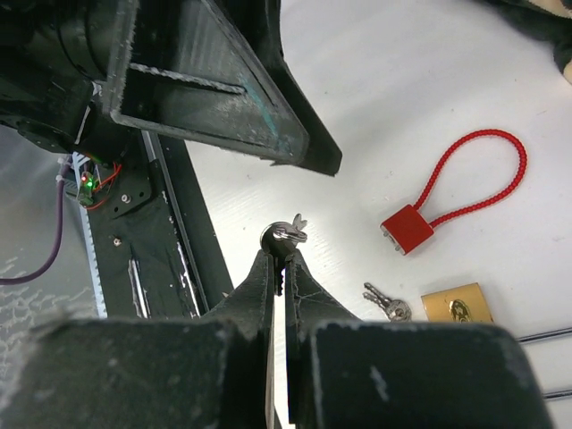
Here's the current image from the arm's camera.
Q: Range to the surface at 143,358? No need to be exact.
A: In camera coordinates, the surface at 143,358 has a depth of 3 cm.
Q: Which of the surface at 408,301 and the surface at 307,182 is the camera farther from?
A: Between the surface at 408,301 and the surface at 307,182, the more distant from the lens is the surface at 307,182.
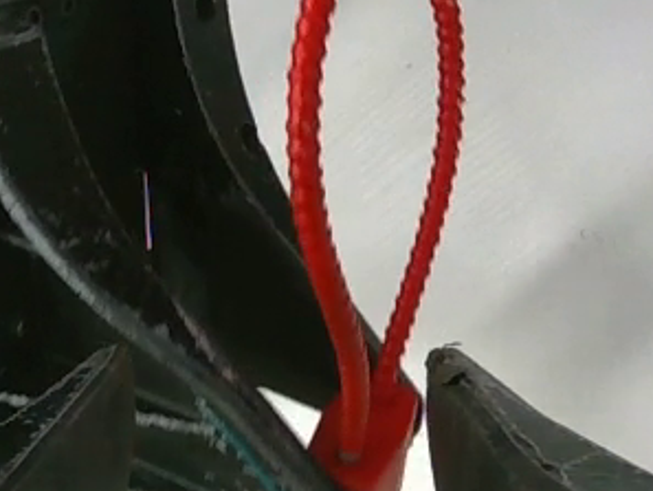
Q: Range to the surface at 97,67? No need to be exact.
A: In camera coordinates, the surface at 97,67 has a depth of 18 cm.
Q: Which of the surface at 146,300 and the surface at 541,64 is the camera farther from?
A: Between the surface at 146,300 and the surface at 541,64, the more distant from the lens is the surface at 541,64.
